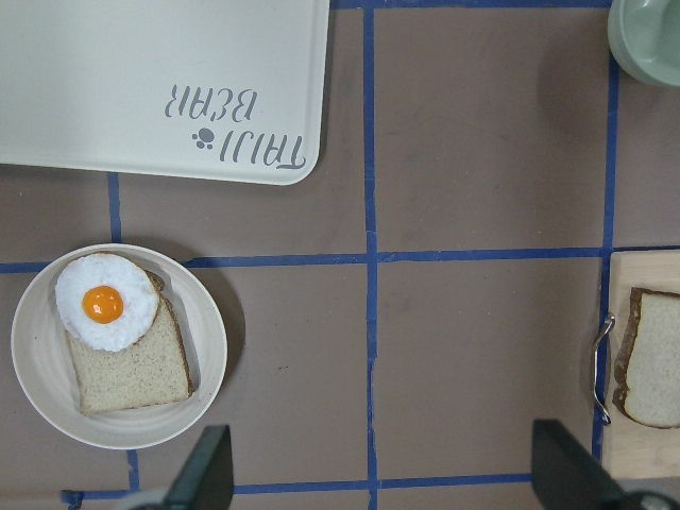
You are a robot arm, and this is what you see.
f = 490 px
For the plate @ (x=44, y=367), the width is 0.200 m.
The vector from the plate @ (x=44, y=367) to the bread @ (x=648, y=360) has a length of 0.588 m.
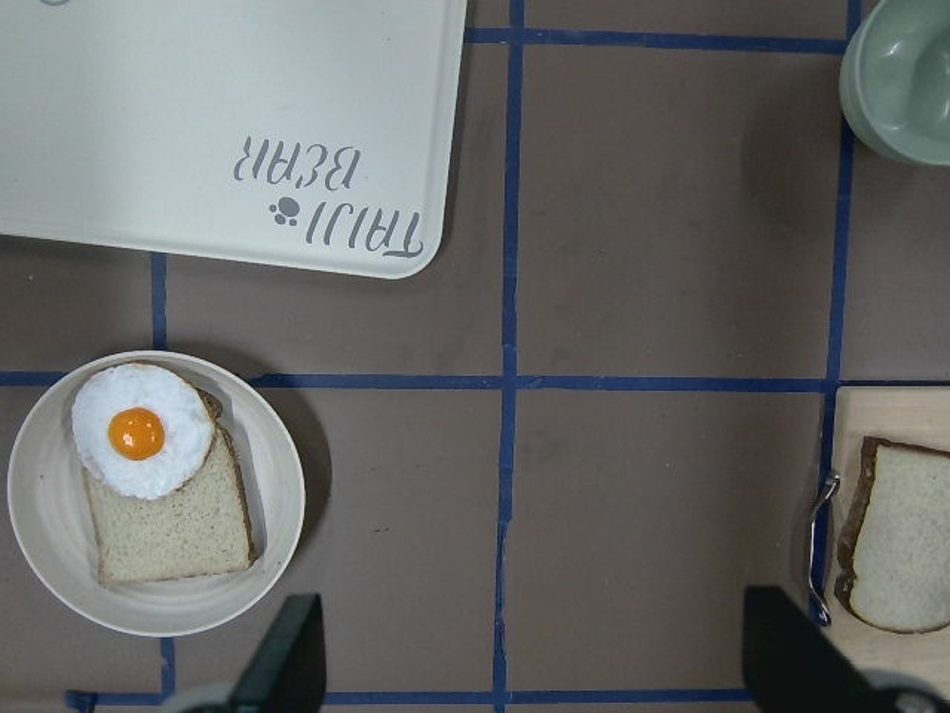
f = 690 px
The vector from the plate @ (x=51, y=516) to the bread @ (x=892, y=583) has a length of 0.599 m.
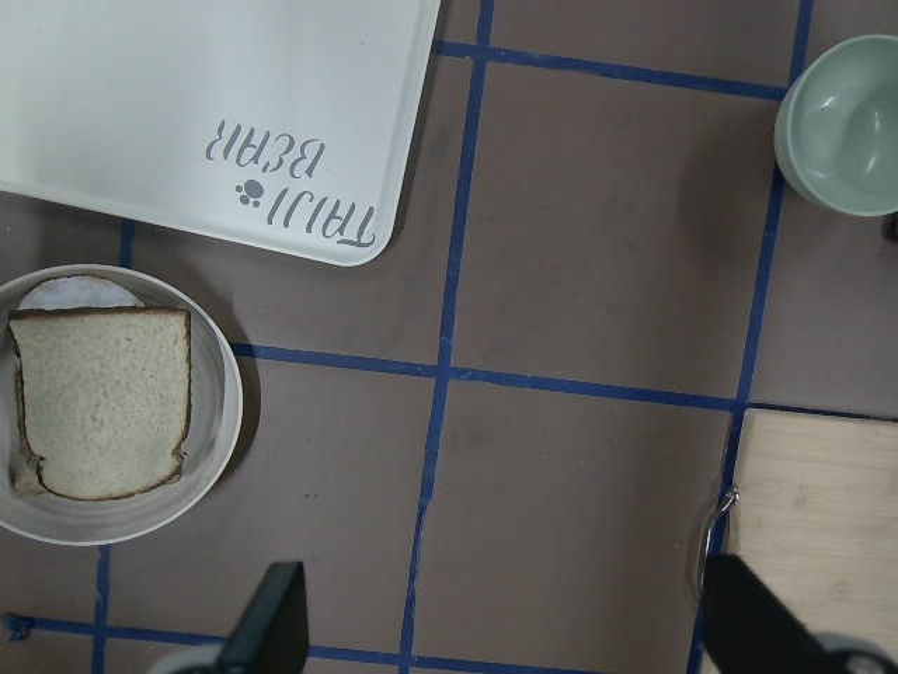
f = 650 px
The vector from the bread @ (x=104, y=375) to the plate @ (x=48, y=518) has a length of 0.126 m.
